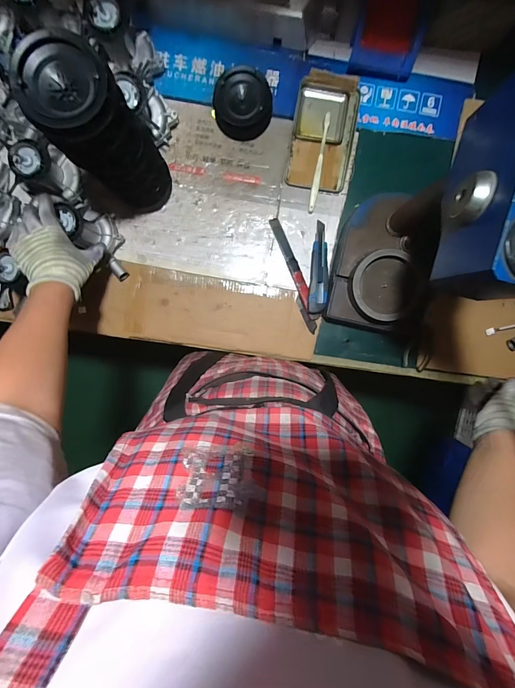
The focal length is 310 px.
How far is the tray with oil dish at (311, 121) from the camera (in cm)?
59.5
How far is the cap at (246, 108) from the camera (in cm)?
57.3
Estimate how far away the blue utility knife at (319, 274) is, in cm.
61.1
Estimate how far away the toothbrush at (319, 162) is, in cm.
59.2
